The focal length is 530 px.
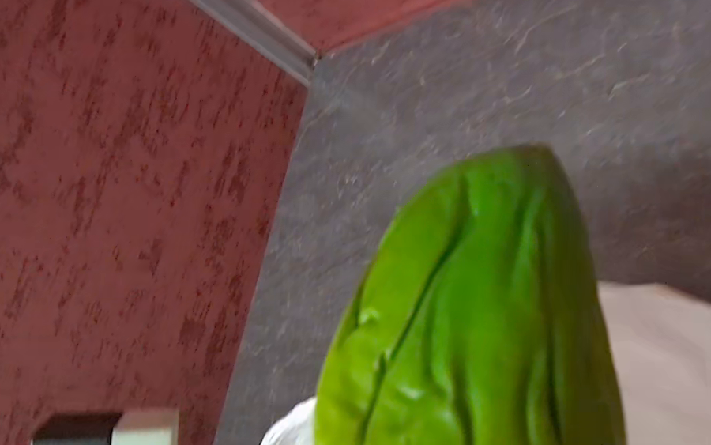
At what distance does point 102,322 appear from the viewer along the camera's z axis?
72.1cm

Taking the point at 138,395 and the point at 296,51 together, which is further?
the point at 296,51

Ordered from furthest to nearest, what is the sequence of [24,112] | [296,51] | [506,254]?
[296,51] → [24,112] → [506,254]

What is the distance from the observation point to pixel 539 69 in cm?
51.6

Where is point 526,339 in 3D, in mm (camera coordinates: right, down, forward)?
(23, 15, 68)

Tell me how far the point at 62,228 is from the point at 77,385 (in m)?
0.168

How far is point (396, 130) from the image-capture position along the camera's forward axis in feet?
2.166

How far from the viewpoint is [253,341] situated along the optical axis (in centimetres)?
72.7

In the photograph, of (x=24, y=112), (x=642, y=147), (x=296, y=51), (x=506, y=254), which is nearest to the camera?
(x=506, y=254)

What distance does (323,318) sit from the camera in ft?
2.082

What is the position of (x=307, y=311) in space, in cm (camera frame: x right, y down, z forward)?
(-5.0, 10.2, 66.3)

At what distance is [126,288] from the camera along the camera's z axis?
2.426 ft

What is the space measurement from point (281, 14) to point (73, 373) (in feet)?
1.705

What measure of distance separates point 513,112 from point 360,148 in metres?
0.230

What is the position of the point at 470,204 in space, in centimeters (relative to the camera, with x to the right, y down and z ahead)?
(1.8, -0.3, 8.2)

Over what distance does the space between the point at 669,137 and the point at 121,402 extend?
67.5cm

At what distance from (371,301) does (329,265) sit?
58.3cm

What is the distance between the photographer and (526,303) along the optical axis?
0.232 feet

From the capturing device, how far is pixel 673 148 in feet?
1.235

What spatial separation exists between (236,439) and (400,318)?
0.659 metres

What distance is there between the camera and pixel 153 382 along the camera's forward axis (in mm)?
744

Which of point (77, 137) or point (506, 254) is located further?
point (77, 137)
